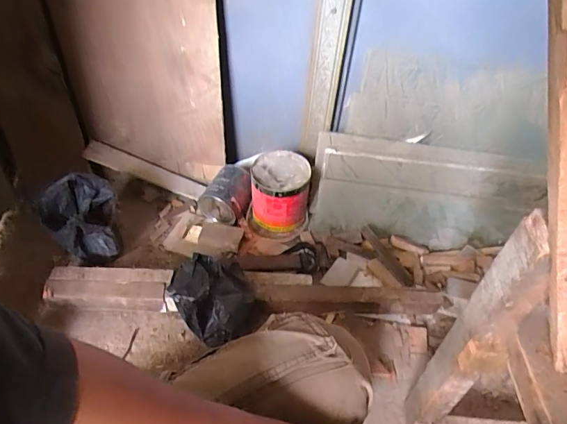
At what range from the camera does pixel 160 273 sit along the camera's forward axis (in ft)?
3.055

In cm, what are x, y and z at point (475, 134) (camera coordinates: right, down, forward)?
(49.5, -19.9, 108.7)

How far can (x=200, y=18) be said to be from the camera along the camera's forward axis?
901mm

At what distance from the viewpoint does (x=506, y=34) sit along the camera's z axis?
1.045 metres

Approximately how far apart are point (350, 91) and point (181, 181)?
527 mm

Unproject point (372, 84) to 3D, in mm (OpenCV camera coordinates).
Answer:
(226, -323, 1091)

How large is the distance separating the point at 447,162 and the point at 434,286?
0.333m

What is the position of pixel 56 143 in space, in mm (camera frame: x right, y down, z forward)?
(-611, -181, 1168)

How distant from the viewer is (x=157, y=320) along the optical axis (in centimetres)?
91.7

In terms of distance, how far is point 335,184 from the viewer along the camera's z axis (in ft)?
3.630

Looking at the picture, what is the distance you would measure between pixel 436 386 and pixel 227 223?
2.203 feet

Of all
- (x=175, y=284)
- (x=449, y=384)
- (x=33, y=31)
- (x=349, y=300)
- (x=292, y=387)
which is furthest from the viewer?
(x=33, y=31)

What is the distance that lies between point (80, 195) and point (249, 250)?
0.397 m

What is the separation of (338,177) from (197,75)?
43.3 centimetres

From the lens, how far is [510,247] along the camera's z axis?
48.3 centimetres

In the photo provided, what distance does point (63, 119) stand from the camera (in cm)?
112.8

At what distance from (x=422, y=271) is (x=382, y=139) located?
355 mm

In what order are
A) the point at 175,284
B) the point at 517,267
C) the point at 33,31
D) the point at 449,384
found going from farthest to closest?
the point at 33,31 → the point at 175,284 → the point at 449,384 → the point at 517,267

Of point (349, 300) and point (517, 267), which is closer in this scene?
point (517, 267)

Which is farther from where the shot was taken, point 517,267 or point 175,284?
point 175,284

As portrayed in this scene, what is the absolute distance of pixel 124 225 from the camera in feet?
3.692

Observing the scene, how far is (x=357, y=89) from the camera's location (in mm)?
1093
